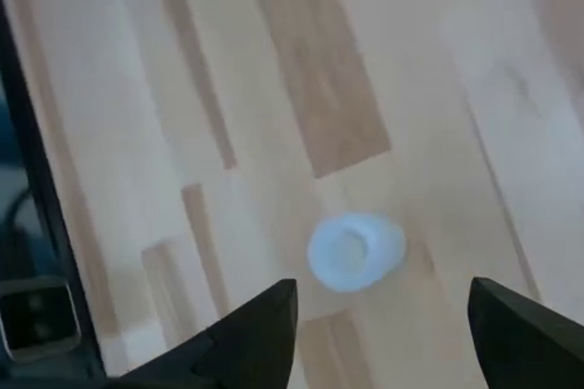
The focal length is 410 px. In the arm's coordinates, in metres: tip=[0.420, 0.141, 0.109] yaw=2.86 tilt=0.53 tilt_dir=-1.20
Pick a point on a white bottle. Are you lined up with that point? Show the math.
White bottle: pixel (357, 245)
Spot straight below the gripper: (441, 274)
Error right in the picture ≈ -0.024 m
Error up in the picture ≈ 0.015 m
Picture right, in the arm's axes = (cos(yaw), sin(yaw)) = (cos(2.86), sin(2.86)) = (-0.961, 0.278)
Picture up, in the arm's axes = (-sin(yaw), cos(yaw)) = (-0.278, -0.961)
Move = error right * picture right + error up * picture up = -0.024 * (-0.961, 0.278) + 0.015 * (-0.278, -0.961) = (0.019, -0.021) m
Target = tip + move = (0.420, 0.141) + (0.019, -0.021) = (0.439, 0.120) m
Length of the move = sqrt(0.019^2 + (-0.021)^2) = 0.028 m
Lined up (within 0.02 m)? 0.028 >= 0.02, so no
